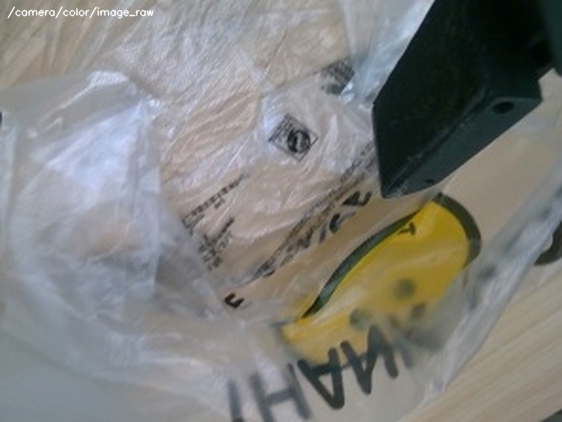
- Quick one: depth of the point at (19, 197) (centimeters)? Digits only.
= 16.0
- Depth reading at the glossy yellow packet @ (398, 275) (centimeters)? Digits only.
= 21.2
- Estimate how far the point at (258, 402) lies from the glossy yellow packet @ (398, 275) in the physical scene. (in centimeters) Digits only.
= 9.3
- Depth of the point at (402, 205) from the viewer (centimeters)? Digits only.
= 21.6
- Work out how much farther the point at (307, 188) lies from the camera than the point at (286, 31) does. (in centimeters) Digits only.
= 3.7
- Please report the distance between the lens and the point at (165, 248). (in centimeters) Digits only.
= 18.8
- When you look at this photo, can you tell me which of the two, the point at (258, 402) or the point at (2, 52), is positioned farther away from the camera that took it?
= point at (258, 402)
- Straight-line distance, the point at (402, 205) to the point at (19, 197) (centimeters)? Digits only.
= 17.9
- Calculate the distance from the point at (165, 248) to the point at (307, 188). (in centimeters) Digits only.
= 7.4
